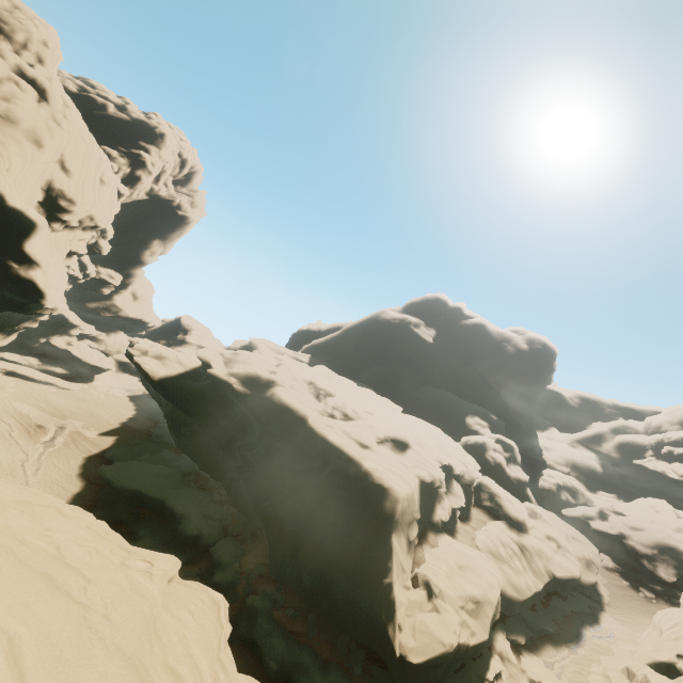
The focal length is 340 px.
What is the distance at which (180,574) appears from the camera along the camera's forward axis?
2405cm

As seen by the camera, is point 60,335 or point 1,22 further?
point 60,335

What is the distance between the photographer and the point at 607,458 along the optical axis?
72.5 m

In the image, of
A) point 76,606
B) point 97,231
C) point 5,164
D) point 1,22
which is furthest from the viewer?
point 97,231

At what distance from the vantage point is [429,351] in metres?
64.6

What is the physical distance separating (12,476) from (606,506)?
70.1 m

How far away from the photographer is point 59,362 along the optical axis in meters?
55.8

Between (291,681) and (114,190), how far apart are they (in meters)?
49.4

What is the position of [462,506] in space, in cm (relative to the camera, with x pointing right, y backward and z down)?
(1104, -3112, 1503)

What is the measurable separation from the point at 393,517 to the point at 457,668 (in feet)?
25.2

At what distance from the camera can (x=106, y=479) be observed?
1200 inches

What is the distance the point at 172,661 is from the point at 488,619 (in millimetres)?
22011

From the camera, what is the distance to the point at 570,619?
1061 inches

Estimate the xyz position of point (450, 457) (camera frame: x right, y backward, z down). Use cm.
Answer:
(1041, -3250, 1102)

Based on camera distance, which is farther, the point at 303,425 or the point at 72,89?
the point at 72,89

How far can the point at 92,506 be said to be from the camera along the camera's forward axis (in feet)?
110

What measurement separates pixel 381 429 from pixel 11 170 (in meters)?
36.1

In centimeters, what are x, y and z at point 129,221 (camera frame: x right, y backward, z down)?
(-3817, -6153, -2163)

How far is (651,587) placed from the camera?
34469mm

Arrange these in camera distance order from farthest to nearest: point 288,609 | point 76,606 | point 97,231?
point 97,231 → point 288,609 → point 76,606

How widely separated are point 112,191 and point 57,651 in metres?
48.9

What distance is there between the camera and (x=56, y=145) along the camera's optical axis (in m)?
30.9
